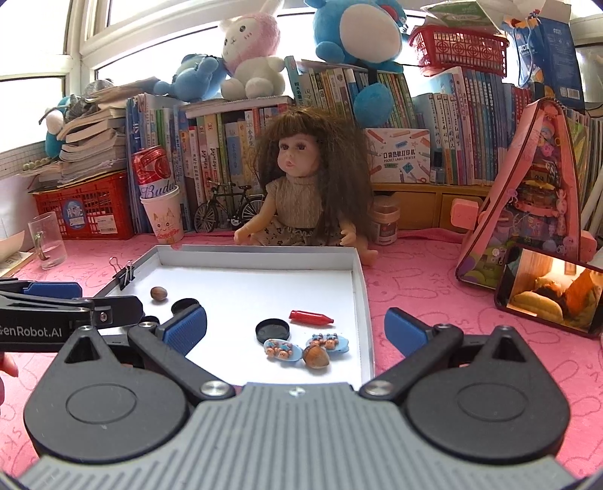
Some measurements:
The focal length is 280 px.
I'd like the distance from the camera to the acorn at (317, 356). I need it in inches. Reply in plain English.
From where the picture was taken, the acorn at (317, 356) is about 8.7 inches away.

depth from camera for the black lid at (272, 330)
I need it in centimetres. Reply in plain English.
Relative to the camera, the black lid at (272, 330) sits at a depth of 26.9 centimetres.

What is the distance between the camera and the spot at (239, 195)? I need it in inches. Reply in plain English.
The distance between the lens and the spot at (239, 195) is 21.3 inches.

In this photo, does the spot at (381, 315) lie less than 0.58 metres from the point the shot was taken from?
yes

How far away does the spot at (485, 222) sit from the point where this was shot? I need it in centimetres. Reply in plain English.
The camera is separated from the spot at (485, 222) by 28.3 centimetres.

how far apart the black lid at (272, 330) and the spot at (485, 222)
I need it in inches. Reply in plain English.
The actual distance between the black lid at (272, 330) and the spot at (485, 222) is close to 10.8 inches.

